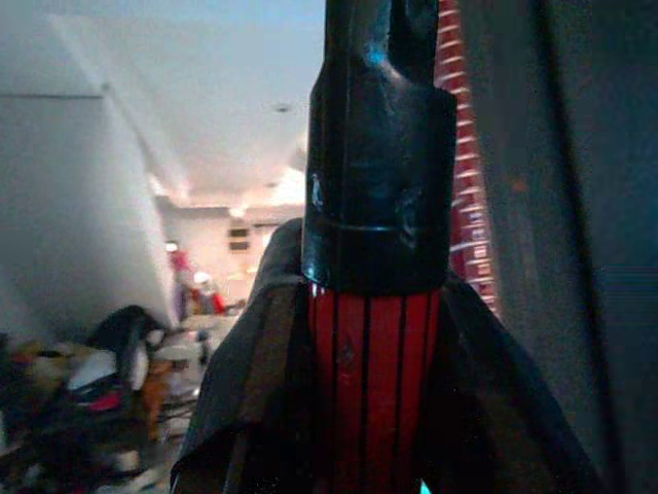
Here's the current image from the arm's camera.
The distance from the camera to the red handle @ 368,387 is 62 millimetres.
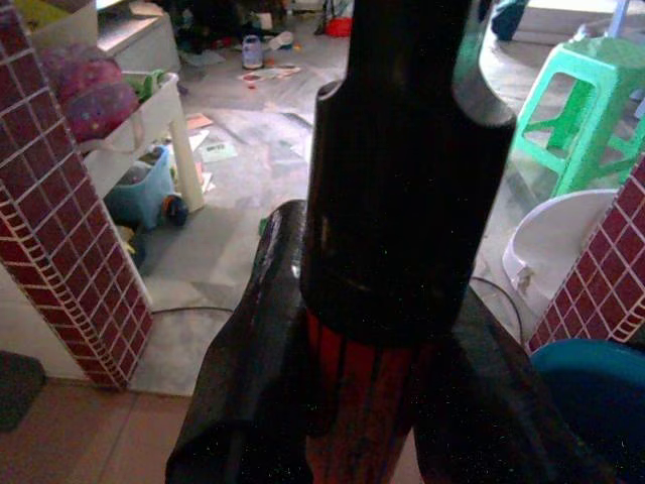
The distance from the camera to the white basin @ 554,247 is 959 millimetres.
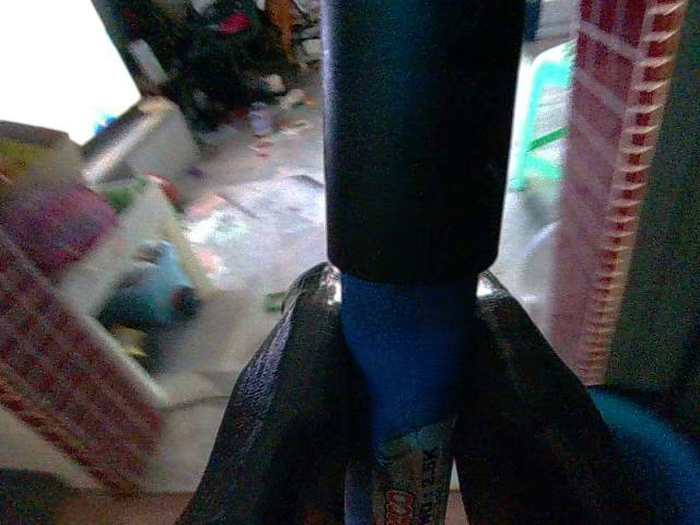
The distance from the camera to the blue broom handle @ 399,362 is 64 millimetres.
